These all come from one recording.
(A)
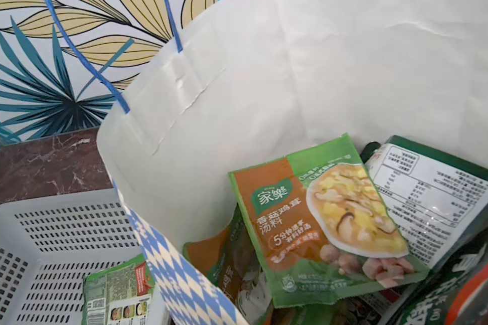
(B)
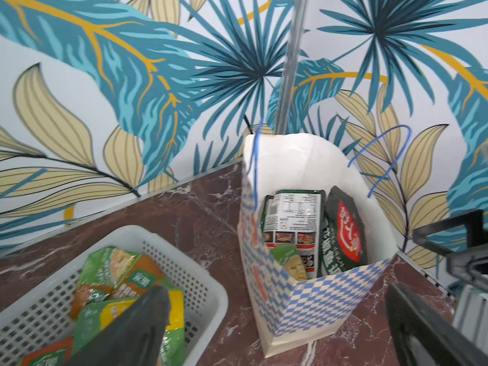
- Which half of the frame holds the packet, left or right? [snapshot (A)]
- Right.
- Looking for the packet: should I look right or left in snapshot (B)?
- Left.
